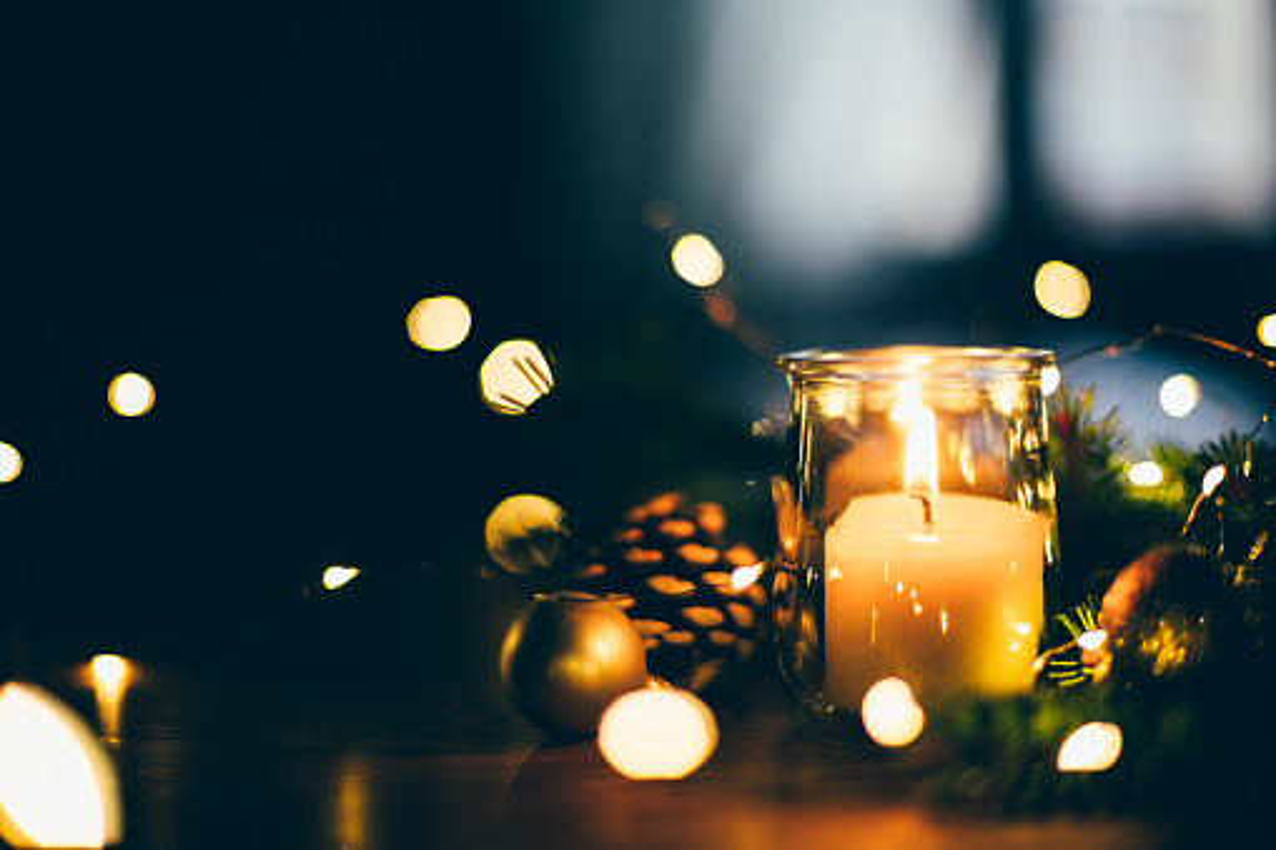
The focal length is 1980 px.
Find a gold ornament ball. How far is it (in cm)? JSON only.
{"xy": [570, 660], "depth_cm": 51.4}
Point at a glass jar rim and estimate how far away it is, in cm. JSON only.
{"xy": [916, 362], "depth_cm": 51.5}
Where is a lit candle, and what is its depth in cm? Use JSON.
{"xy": [931, 585], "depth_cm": 49.7}
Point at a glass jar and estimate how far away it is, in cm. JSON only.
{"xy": [913, 527], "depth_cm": 50.9}
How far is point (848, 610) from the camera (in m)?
0.507
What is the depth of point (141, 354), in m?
0.664
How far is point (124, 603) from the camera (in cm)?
66.4
